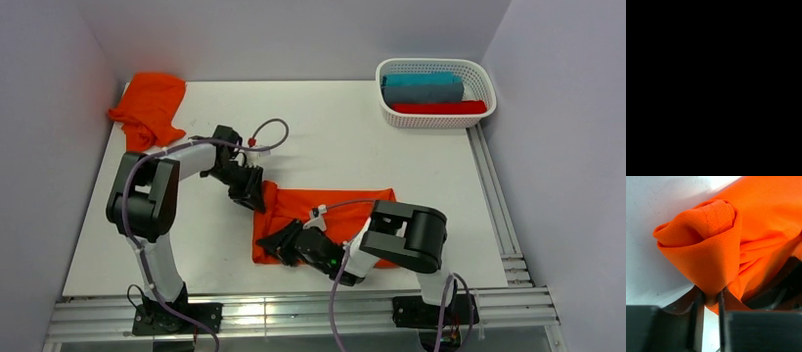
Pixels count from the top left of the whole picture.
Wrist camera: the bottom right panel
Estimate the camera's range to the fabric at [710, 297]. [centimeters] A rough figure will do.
12

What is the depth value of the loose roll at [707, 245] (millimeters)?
86

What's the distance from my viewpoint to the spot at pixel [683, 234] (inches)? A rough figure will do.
3

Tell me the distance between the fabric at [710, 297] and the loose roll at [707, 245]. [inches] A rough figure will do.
2

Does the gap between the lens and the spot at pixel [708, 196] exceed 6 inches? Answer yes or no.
no

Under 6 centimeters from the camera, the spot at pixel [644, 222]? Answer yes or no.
no

